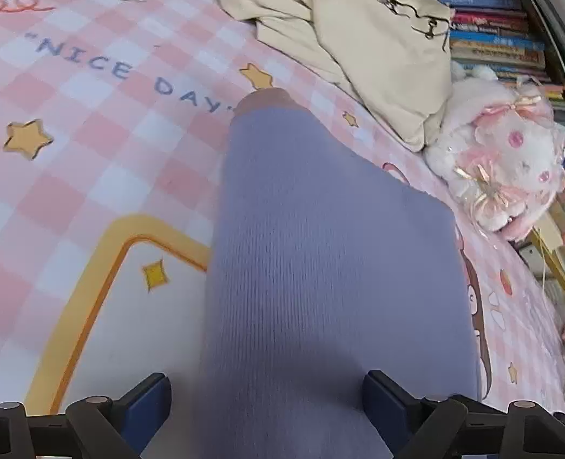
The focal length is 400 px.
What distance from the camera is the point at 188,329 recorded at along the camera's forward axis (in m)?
0.177

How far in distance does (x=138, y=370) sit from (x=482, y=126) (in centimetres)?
42.9

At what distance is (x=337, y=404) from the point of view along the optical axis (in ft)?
0.458

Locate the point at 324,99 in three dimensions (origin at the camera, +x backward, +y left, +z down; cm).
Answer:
(-37.6, -4.0, -12.7)

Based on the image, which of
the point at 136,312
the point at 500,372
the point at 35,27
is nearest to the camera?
the point at 136,312

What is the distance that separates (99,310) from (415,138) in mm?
392

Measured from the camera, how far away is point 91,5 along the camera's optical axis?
245mm

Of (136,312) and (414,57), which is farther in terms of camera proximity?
(414,57)

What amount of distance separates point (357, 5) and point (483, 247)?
328 millimetres

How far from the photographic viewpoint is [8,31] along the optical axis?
0.189 m

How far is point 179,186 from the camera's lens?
0.709ft

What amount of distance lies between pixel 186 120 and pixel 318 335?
6.40 inches

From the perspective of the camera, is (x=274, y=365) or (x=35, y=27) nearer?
(x=274, y=365)

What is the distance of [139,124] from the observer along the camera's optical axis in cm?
22.0

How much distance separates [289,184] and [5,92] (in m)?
0.162

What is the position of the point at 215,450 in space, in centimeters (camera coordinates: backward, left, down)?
(-11.8, 2.2, 7.2)

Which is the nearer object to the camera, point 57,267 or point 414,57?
point 57,267

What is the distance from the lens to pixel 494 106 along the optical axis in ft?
1.340

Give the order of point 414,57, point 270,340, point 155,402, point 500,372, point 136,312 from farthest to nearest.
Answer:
point 414,57, point 500,372, point 136,312, point 270,340, point 155,402

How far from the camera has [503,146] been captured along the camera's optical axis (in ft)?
1.353

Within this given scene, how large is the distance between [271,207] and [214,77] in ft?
0.517

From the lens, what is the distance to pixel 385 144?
0.415m

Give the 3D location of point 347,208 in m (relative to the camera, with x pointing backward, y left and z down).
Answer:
(-0.201, -0.032, -0.011)
